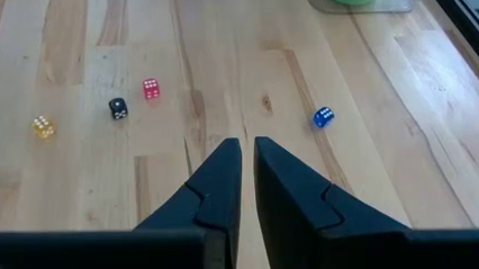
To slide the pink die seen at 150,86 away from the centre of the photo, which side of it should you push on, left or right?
right
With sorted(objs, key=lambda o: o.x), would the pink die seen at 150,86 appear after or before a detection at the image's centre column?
before
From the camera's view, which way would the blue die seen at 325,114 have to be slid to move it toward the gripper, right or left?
left
